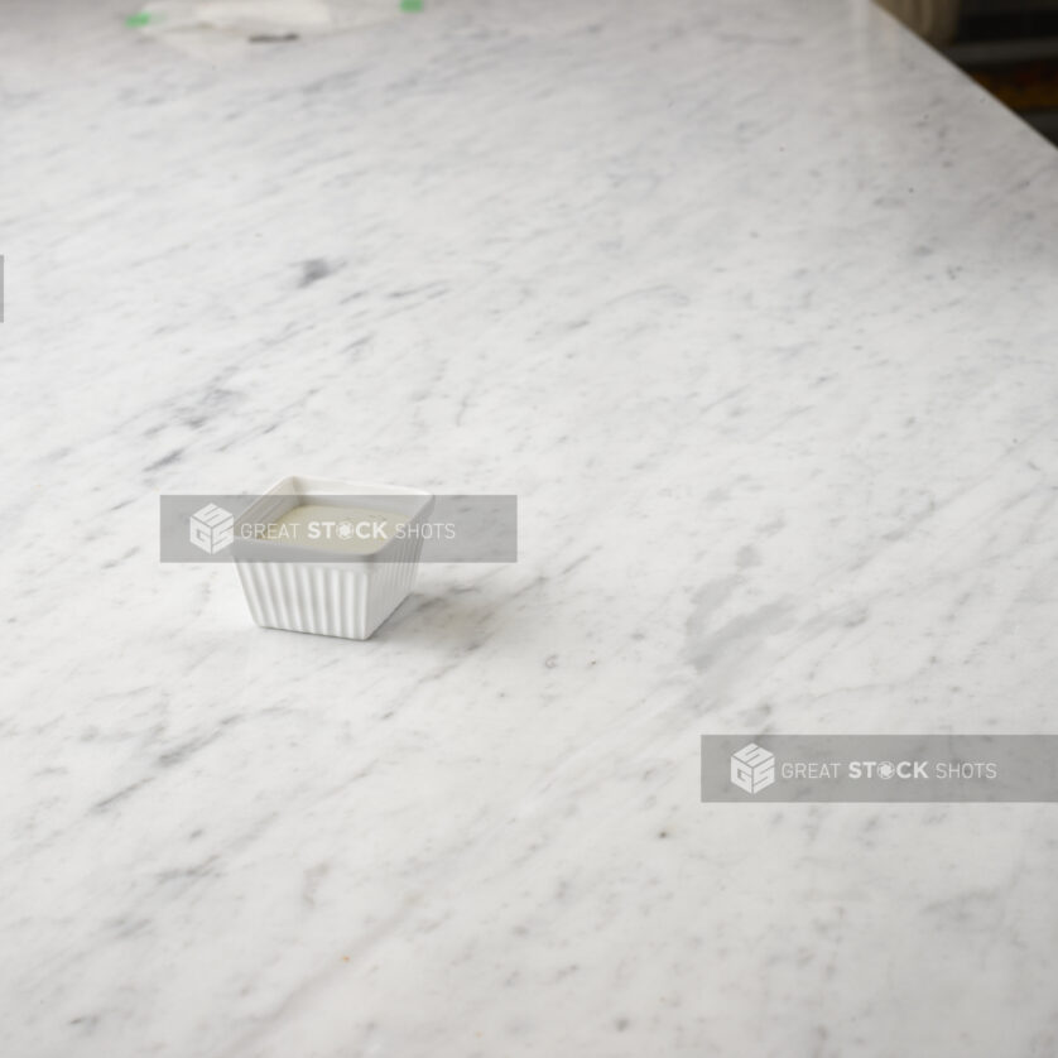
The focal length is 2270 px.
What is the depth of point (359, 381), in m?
1.126
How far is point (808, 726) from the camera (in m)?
0.833
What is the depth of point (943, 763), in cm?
81.1
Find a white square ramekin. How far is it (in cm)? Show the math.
Location: (323, 575)
Edges: (240, 581), (421, 542)
Size in pixels = √((421 - 240)² + (581 - 542)²) = 185 px
Real size ≈ 7.2 cm
Depth = focal length × real size / size in pixels = 2270 × 7.2 / 185 = 88.3 cm
